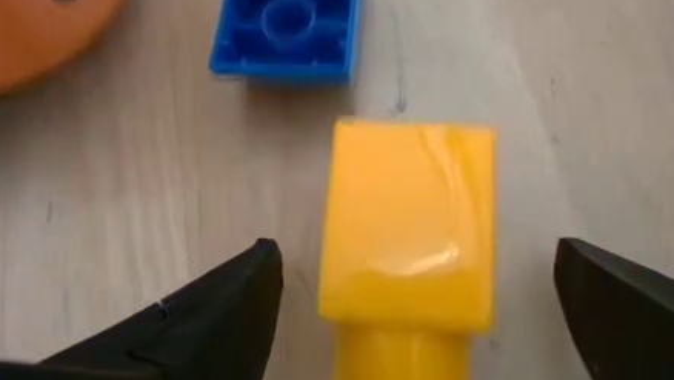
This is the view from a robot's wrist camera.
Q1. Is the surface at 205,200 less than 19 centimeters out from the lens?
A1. yes

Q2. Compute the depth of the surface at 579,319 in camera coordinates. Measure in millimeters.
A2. 92

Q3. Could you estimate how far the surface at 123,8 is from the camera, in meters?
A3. 0.151

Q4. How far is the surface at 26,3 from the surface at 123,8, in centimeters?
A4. 4.9

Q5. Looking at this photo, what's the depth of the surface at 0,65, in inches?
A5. 4.2

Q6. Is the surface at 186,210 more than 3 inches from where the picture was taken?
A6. yes

